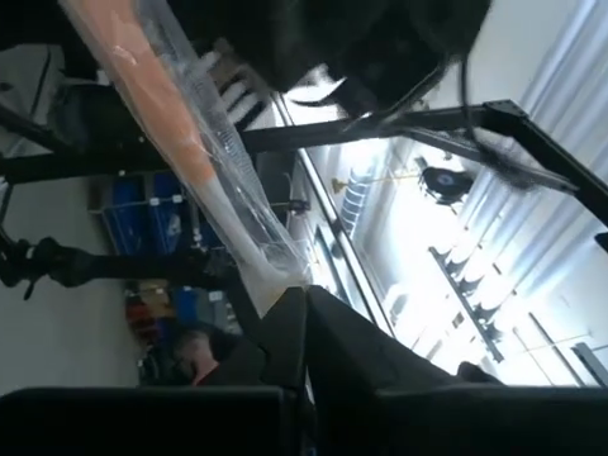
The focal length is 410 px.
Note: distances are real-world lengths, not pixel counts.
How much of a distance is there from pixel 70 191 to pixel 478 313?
3.698 meters

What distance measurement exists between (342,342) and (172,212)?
5.113m

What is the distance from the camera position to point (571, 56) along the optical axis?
184.1 cm

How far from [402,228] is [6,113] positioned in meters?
3.381

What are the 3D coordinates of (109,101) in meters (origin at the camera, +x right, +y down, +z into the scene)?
(-1.384, -0.897, 2.809)

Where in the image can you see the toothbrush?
[194,150]

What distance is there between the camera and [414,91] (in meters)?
0.218

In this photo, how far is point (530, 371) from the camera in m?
2.352

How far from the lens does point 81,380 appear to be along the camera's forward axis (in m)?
3.440

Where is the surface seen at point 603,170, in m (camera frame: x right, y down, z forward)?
(1.196, -0.231, 1.740)

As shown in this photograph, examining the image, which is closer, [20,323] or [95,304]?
[20,323]

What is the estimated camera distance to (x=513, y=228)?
7.912 feet

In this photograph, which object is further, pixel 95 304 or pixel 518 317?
pixel 95 304

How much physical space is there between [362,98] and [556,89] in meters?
2.116

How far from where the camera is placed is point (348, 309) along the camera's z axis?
0.090 meters

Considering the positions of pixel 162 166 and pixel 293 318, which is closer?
pixel 293 318

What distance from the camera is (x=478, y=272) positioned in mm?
2692

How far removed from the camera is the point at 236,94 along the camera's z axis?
19.7 cm
